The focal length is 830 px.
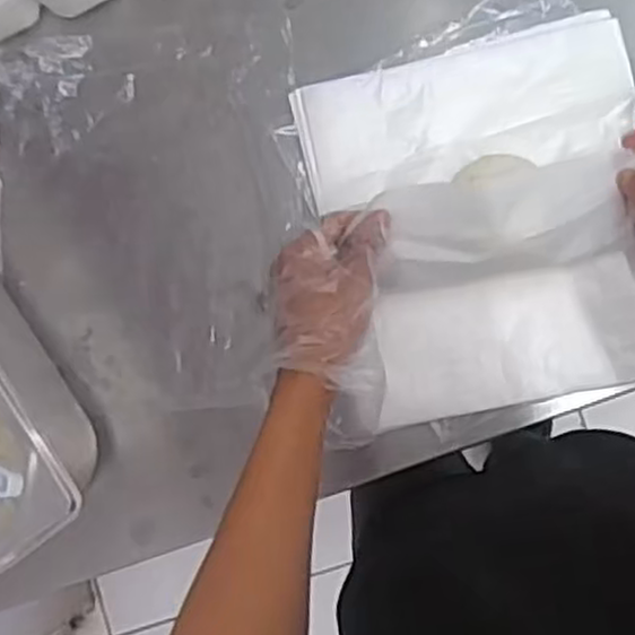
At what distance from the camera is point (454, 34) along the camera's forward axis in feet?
2.048

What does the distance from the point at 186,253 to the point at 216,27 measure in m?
0.184

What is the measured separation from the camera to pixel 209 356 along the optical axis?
0.661 meters

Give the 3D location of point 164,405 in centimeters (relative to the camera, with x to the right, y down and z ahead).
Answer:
(-12.1, 6.9, 67.1)

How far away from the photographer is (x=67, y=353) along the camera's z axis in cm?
68.1

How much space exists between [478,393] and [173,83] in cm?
34.4

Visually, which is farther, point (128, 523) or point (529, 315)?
point (128, 523)

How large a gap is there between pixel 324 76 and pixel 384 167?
95 mm

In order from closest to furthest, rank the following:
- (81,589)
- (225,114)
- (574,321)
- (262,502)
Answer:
(262,502)
(574,321)
(225,114)
(81,589)

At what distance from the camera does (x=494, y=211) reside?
0.564m

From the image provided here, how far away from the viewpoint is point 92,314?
683mm

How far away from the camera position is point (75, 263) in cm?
68.6

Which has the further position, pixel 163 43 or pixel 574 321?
pixel 163 43

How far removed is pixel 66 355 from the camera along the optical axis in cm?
68.0

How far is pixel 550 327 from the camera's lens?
602mm

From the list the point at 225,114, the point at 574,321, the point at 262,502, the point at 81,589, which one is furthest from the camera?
the point at 81,589

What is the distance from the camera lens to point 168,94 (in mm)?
668

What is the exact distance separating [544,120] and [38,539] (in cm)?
45.0

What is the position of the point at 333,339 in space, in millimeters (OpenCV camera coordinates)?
(11, 14, 531)

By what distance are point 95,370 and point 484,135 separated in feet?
1.176

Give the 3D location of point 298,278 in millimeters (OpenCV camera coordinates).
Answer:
(-12, -26, 553)

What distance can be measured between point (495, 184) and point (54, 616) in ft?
3.969

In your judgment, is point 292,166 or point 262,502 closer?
point 262,502
